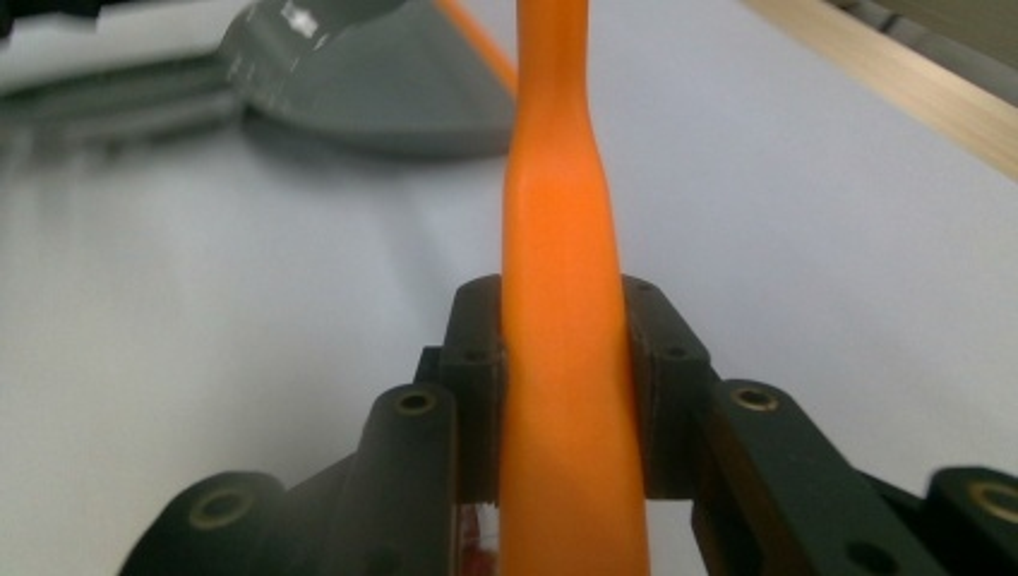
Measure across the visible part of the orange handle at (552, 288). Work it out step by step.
True size ≈ 1.9 cm
Endpoints: (505, 288), (620, 288)
Size in the image = 620 - 505 = 115 px
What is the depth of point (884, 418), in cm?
17.7
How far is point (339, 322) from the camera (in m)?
0.203
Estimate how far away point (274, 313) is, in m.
0.206
